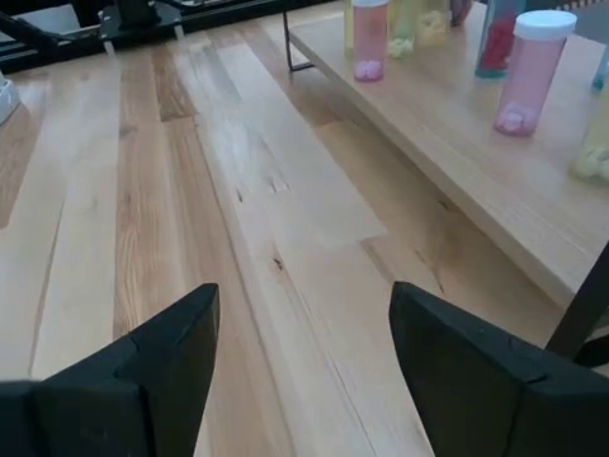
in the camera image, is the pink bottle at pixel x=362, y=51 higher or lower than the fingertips The pink bottle at pixel x=362, y=51 is higher in the camera image.
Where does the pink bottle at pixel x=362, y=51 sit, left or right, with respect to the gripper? From what I can see, right.
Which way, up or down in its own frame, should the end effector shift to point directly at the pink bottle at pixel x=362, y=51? It's up.
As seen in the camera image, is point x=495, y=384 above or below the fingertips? Point x=495, y=384 appears below the fingertips in the camera image.
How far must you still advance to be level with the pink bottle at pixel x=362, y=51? Approx. 0.245 m.
